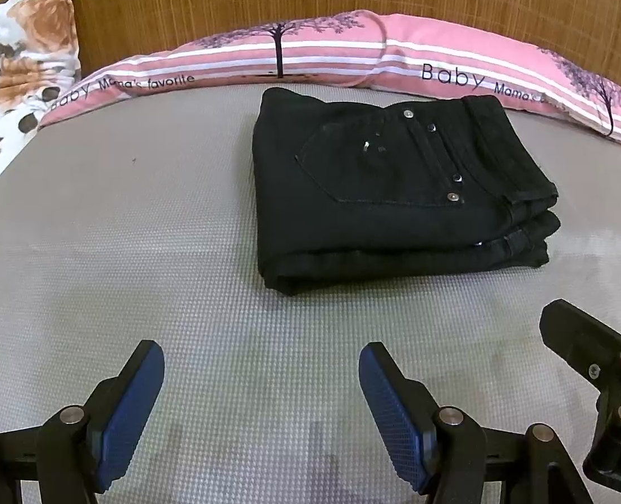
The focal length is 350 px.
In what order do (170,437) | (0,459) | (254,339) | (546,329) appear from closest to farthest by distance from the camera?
(0,459)
(546,329)
(170,437)
(254,339)

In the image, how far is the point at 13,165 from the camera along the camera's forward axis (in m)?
0.35

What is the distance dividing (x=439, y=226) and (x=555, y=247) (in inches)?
5.71

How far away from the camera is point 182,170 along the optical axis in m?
0.32

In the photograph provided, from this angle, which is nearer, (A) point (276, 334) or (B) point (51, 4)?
(A) point (276, 334)

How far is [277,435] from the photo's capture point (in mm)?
174

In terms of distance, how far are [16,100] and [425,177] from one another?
2.232 ft

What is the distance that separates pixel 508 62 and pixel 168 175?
479mm

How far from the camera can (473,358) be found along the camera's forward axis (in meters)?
0.21

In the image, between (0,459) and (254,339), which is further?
(254,339)

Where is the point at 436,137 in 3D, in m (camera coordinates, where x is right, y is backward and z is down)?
(0.120, -0.296, -0.105)

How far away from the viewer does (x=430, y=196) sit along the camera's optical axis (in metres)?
0.26

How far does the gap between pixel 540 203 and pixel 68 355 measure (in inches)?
14.72

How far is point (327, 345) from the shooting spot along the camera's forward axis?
21.1 cm

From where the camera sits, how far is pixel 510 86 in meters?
0.39

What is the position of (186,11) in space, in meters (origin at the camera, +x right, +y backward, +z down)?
(-0.207, -0.486, -0.440)

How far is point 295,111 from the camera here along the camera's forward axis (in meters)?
0.32

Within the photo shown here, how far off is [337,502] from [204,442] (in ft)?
0.27

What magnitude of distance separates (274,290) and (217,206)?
10.0 cm

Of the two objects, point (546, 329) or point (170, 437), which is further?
point (170, 437)

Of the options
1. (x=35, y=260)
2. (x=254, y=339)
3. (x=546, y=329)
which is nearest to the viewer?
(x=546, y=329)

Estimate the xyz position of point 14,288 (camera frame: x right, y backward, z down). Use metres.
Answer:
(-0.260, -0.223, 0.033)

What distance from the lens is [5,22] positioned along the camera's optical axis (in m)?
0.35
